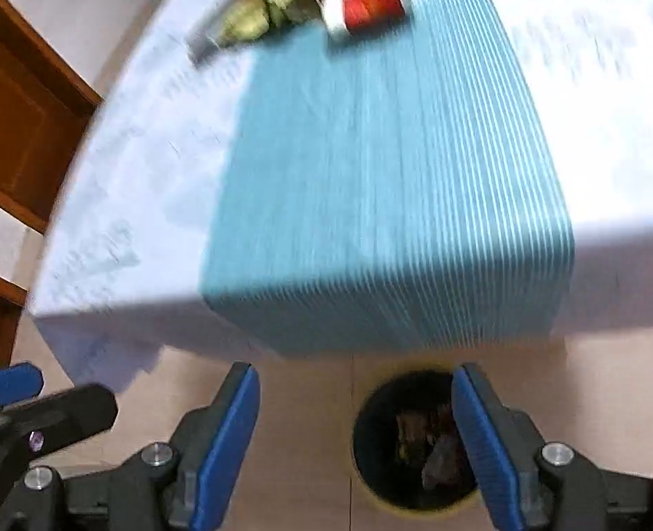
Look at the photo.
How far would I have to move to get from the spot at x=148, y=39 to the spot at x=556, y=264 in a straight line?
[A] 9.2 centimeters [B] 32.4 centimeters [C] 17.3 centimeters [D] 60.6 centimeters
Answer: D
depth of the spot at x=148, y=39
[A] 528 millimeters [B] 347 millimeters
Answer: A
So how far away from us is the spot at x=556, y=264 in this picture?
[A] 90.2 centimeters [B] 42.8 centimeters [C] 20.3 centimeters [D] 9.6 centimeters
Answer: C
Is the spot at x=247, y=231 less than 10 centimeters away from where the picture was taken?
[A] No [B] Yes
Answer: A
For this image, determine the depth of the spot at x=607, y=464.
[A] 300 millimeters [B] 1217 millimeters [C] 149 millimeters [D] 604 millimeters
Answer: D
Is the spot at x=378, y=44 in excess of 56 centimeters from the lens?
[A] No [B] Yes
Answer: A
